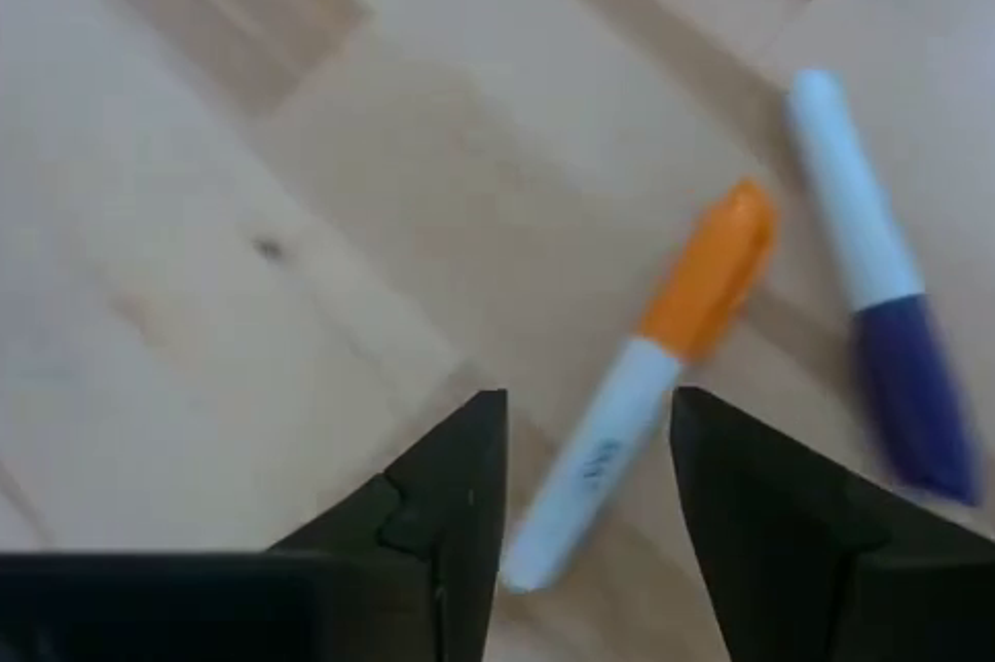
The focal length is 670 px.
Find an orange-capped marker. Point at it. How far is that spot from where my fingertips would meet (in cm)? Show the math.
Where the fingertips would meet: at (596, 423), depth ≈ 11.0 cm
Orange-capped marker: at (724, 258), depth ≈ 12.8 cm
Ahead = object depth - fingertip depth = 12.8 - 11.0 = 1.8 cm
Right of the fingertips ≈ 2.6 cm
Down from the fingertips ≈ -2.8 cm
Distance = sqrt(ahead^2 + right^2 + down^2) = sqrt(1.8^2 + 2.6^2 + (-2.8)^2) = 4.2 cm
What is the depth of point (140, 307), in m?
0.149
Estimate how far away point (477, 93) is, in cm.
15.1
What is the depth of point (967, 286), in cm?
13.2
